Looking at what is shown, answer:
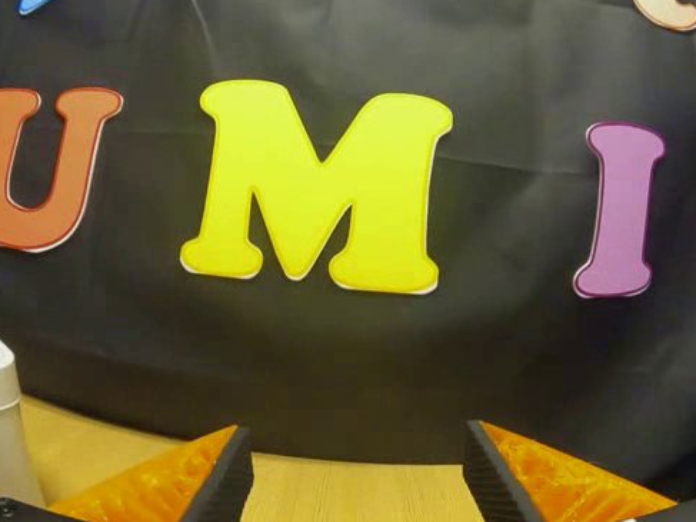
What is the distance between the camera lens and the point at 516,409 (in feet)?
2.17

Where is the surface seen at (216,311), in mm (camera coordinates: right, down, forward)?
(-188, 83, 633)

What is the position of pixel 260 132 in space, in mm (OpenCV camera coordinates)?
(-125, -205, 616)

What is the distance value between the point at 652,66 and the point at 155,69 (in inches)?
32.46

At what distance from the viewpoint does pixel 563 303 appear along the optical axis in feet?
2.04

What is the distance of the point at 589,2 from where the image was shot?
1.938 ft

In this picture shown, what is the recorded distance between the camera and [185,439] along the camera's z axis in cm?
68.7

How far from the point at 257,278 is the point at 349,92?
32.7cm

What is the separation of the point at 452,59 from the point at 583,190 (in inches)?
11.68

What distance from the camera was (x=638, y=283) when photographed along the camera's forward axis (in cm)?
60.8

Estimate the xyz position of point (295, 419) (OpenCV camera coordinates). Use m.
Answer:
(-0.083, 0.282, 0.673)

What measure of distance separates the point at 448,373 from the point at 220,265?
374mm

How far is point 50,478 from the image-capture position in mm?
483

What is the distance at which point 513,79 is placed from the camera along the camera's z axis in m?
0.60

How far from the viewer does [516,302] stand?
24.48 inches

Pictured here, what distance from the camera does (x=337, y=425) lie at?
676 mm

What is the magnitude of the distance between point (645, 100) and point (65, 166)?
948 millimetres

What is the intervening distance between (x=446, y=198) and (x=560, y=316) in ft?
0.88
